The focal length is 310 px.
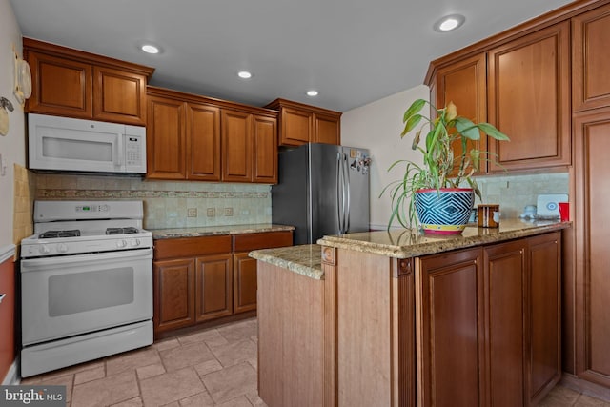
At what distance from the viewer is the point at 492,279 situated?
1306 mm

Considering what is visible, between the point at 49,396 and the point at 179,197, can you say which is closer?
the point at 49,396

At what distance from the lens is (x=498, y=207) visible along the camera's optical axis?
160 cm

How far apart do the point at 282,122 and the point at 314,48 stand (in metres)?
1.28

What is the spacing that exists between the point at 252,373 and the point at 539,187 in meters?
2.51

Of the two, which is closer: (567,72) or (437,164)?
(437,164)

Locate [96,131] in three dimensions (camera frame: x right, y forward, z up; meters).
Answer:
(-1.68, 2.51, 0.58)

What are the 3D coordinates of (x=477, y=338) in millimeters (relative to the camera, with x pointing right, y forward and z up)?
(673, 1216, -529)

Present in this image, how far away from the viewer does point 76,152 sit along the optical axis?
2.45m

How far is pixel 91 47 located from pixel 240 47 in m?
1.13

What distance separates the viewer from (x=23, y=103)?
2.18 metres

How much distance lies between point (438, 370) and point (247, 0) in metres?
2.09

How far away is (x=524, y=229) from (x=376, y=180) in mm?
2277

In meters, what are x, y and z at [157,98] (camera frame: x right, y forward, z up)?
(-1.37, 2.90, 0.98)

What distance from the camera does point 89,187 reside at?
9.21 ft

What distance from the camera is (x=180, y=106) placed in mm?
3021

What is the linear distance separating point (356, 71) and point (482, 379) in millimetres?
2505

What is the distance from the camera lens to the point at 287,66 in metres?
2.72

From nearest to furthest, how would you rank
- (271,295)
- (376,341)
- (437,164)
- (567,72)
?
(376,341) → (437,164) → (271,295) → (567,72)

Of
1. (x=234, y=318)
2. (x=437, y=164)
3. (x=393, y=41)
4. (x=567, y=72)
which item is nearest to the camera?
(x=437, y=164)

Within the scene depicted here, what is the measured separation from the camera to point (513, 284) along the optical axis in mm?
1452

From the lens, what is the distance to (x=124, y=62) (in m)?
2.60

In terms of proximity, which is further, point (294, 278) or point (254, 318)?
point (254, 318)
